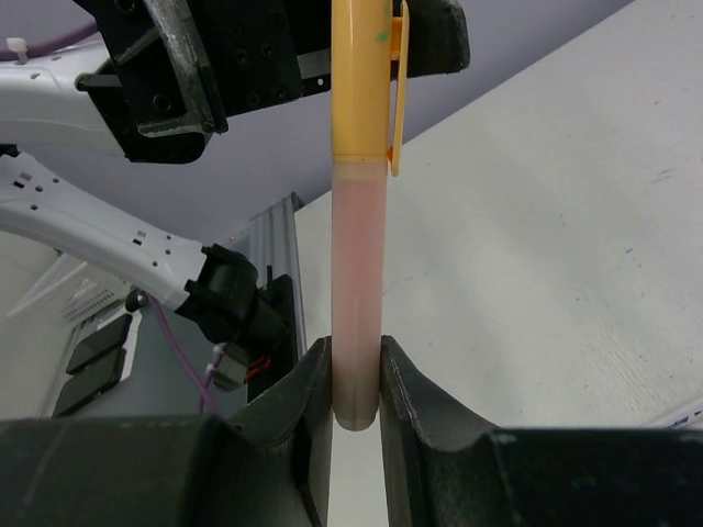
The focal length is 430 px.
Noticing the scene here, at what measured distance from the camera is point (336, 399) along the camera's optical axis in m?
0.12

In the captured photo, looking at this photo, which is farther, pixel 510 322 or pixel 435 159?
pixel 435 159

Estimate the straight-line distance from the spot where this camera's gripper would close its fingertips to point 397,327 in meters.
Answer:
0.33

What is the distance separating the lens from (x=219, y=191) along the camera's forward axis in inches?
28.80

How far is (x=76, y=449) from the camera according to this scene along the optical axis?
3.2 cm

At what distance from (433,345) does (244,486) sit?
40.9cm

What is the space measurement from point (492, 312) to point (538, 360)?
0.222ft

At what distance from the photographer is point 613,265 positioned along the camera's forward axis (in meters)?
0.39

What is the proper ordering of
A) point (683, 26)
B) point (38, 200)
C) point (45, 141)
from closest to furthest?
1. point (45, 141)
2. point (38, 200)
3. point (683, 26)

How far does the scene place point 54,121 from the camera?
271 millimetres

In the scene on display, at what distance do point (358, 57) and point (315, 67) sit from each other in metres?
0.09

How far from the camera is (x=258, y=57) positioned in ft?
0.52

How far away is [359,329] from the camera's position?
11.3 centimetres

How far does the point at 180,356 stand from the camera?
0.62 metres

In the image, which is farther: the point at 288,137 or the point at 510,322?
the point at 288,137

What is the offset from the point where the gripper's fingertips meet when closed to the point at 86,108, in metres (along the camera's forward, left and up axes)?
(0.108, 0.164, 0.116)

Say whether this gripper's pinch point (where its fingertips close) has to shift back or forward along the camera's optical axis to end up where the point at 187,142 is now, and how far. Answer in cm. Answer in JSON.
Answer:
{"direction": "forward", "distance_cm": 11.7}

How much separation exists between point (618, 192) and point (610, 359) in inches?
7.06

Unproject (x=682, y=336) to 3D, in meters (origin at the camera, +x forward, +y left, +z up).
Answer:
(0.325, -0.245, -0.050)

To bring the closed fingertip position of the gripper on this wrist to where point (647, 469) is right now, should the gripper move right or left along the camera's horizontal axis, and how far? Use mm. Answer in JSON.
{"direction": "right", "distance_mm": 22}

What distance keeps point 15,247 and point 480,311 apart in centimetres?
100.4

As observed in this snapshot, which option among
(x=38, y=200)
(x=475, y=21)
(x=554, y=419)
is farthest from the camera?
(x=475, y=21)

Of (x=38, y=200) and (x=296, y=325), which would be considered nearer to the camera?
(x=38, y=200)

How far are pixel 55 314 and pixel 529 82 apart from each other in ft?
3.20

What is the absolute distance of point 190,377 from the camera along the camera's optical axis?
60.8 centimetres

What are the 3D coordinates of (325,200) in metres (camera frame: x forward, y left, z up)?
(0.702, 0.056, 0.114)

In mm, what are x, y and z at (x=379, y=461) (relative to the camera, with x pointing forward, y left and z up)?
(395, -18, -176)
